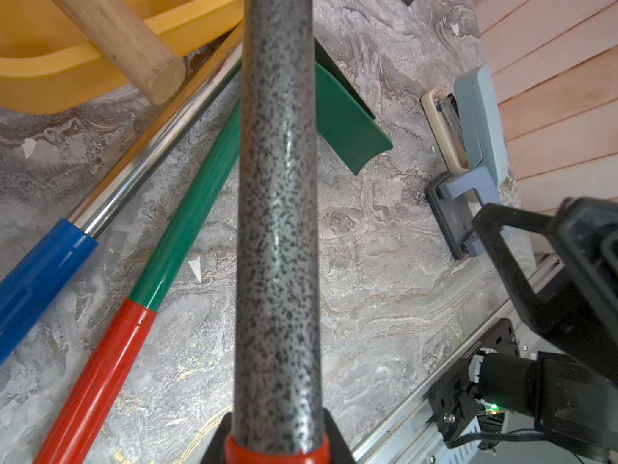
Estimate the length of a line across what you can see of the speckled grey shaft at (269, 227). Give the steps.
Physical size ~ 1.7 cm
Edges: (238, 227), (317, 227)
Apparent size = 317 - 238 = 79 px
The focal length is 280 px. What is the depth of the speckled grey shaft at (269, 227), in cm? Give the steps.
Distance from the camera = focal length * physical size / apparent size = 280 * 1.7 / 79 = 6.0 cm
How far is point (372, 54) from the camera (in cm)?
33.5
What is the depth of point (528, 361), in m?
0.336
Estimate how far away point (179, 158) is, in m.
0.231
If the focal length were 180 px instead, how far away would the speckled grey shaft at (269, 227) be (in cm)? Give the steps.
Distance from the camera = focal length * physical size / apparent size = 180 * 1.7 / 79 = 3.9 cm
